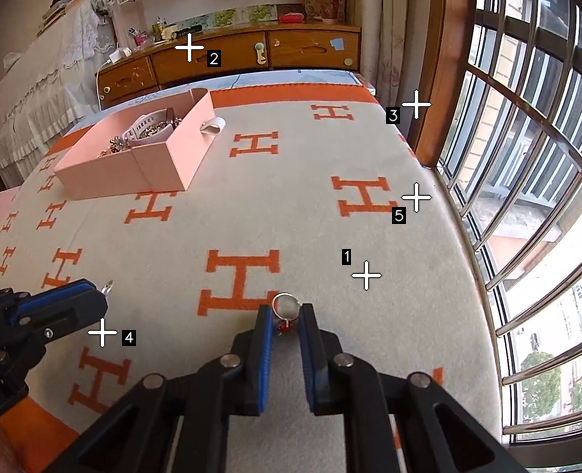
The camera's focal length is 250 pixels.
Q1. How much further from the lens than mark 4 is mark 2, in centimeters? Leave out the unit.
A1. 60.6

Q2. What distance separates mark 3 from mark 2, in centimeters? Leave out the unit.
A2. 86.6

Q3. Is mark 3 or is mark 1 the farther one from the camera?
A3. mark 3

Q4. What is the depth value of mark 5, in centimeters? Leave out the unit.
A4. 18.2

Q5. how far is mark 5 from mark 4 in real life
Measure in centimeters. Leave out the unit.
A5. 25.0

